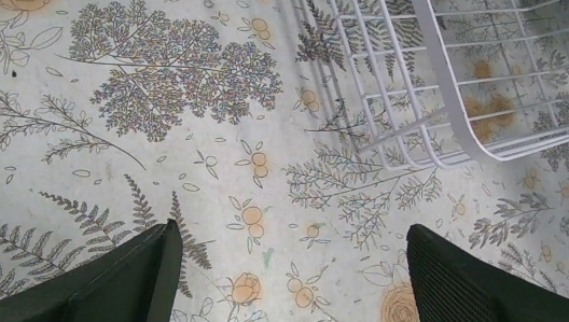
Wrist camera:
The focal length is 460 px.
Prompt: What is the distance between the camera and pixel x=7, y=261?
Response: 229 millimetres.

Prompt: I'd like the distance from the camera to pixel x=552, y=208.
Response: 402 millimetres.

Prompt: Find the depth of pixel x=535, y=212.
Response: 392 millimetres.

